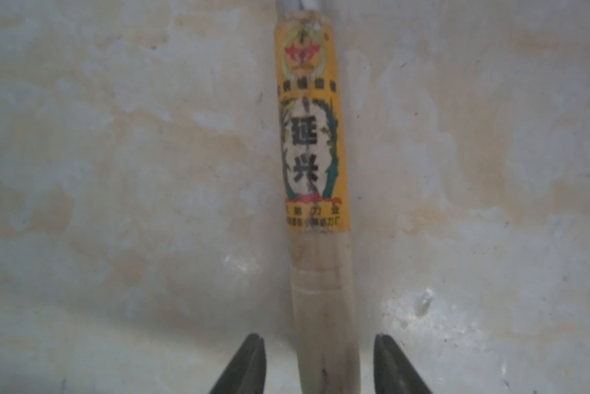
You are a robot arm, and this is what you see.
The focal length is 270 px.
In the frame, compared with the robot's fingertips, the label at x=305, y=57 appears higher.
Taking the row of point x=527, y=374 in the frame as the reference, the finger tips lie above it.
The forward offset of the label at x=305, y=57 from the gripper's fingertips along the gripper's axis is 0.028 metres.
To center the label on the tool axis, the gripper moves 0.002 metres left and 0.084 metres up.
